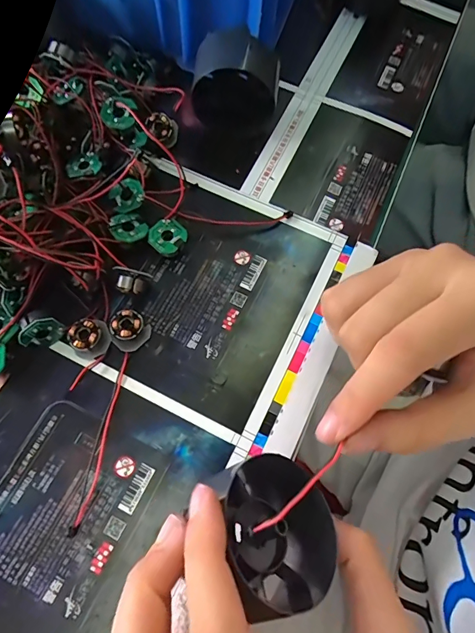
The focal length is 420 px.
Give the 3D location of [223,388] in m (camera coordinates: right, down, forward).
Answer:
(-0.007, 0.037, 0.215)

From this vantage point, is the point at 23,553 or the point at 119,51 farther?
the point at 119,51

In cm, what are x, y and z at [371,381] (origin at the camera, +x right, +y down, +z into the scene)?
(4.6, 2.2, 14.2)

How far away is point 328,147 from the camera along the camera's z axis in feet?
0.897

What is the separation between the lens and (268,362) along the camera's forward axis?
220mm

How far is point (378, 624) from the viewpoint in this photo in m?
0.147

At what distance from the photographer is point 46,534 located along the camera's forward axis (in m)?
0.188

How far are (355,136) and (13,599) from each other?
0.314 m

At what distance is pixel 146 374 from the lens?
0.710ft

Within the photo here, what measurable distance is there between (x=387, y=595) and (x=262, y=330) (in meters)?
0.128

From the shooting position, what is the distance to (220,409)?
211 mm

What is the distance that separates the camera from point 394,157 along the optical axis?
0.889 ft

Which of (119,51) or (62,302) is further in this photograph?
(119,51)

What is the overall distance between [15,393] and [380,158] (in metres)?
0.256

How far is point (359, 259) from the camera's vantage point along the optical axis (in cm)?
24.2

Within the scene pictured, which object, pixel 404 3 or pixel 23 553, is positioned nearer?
pixel 23 553

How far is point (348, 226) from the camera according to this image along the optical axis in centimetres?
25.2

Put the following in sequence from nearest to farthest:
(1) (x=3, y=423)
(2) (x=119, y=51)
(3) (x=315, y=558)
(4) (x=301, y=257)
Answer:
1. (3) (x=315, y=558)
2. (1) (x=3, y=423)
3. (4) (x=301, y=257)
4. (2) (x=119, y=51)

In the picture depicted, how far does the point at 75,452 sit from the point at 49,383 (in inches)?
1.48

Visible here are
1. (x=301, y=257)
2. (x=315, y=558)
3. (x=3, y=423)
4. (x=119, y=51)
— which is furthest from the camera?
(x=119, y=51)

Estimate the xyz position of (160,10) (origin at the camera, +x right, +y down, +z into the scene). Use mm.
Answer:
(-49, -195, 264)

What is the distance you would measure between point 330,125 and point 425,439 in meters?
0.221

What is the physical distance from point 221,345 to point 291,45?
0.816 feet
